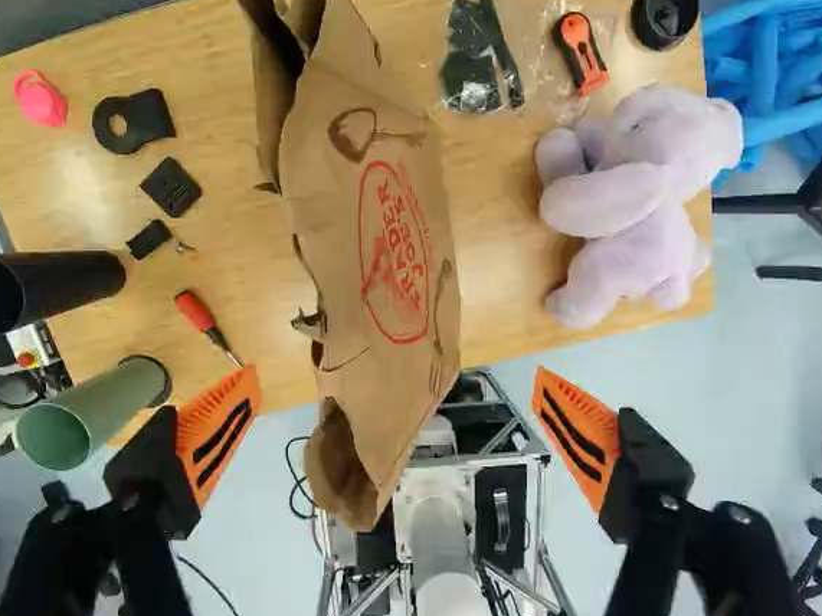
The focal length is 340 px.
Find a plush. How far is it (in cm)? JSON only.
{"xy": [621, 176], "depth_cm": 35.3}
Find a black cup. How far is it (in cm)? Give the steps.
Position in the image: (3, 294)
Opposite edges: (36, 252), (39, 320)
Span in pixels = sqrt((39 - 36)^2 + (320 - 252)^2) = 68 px
Physical span ≈ 8.0 cm
Depth = focal length * physical span / span in pixels = 340 * 8.0 / 68 = 40.0 cm
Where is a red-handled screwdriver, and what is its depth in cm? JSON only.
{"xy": [189, 302], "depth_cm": 50.8}
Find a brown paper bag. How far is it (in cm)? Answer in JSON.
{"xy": [349, 154], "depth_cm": 26.9}
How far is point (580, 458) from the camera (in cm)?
13.6
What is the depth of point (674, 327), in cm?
131.1
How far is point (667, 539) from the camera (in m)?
0.094
